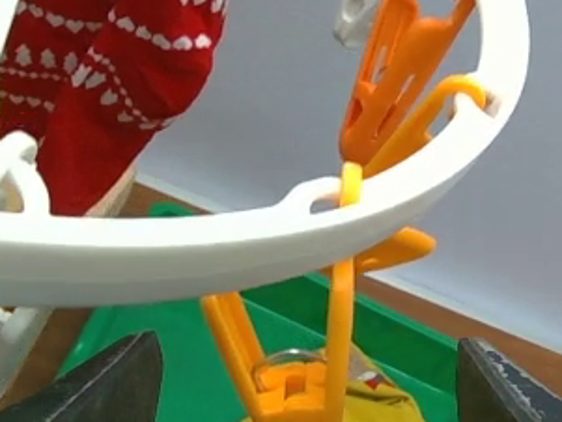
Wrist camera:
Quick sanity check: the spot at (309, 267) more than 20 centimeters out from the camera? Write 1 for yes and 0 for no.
0
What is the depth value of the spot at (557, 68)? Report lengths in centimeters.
63.8 centimeters.
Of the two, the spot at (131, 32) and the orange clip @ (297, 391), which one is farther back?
The spot at (131, 32).
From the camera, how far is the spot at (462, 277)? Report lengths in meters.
0.816 meters.
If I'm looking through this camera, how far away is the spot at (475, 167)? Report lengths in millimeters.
719 millimeters.
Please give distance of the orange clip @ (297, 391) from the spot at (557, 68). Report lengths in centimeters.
56.8 centimeters.
